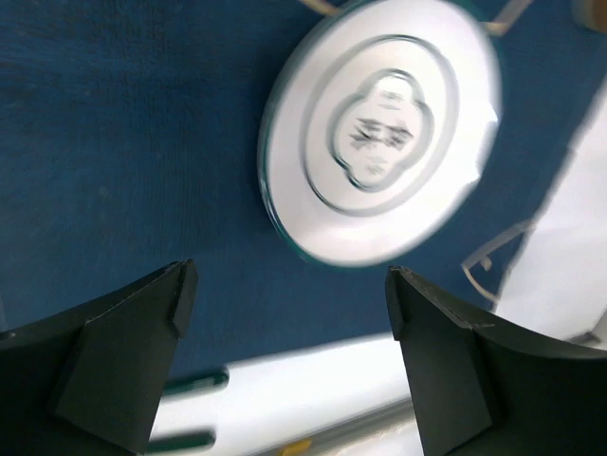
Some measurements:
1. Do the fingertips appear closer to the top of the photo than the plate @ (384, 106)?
No.
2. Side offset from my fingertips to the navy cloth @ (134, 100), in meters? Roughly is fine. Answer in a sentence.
Centering the tool tip on the navy cloth @ (134, 100) calls for a sideways translation of 0.08 meters to the left.
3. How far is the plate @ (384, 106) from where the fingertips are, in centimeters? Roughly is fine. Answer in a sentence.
The distance separating the plate @ (384, 106) from the fingertips is 14 centimeters.
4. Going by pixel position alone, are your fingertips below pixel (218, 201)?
Yes.
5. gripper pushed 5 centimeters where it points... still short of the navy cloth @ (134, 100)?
yes
